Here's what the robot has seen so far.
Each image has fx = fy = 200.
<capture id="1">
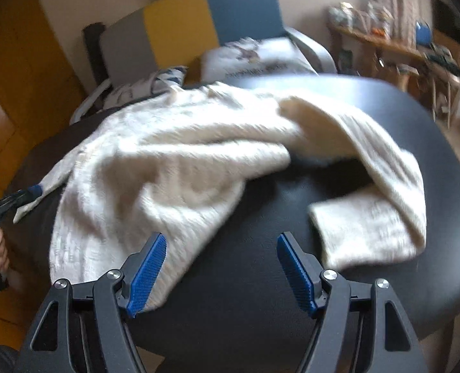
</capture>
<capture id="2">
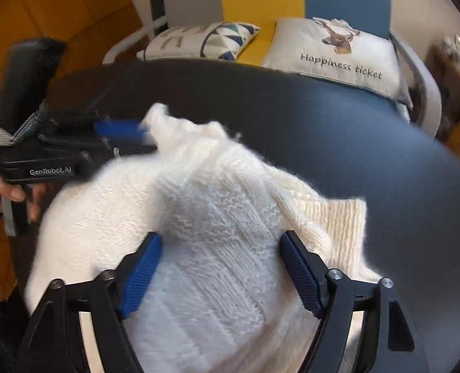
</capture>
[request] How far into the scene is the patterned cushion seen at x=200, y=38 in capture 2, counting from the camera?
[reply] 64.0 cm.
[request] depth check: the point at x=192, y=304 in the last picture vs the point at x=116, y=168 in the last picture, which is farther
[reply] The point at x=116, y=168 in the last picture.
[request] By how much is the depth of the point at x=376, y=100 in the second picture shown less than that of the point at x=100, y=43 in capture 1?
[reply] 66.0 cm.
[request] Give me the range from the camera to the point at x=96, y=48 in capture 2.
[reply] 93.3 cm.
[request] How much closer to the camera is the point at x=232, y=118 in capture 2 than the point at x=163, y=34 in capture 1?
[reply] 62.5 cm.
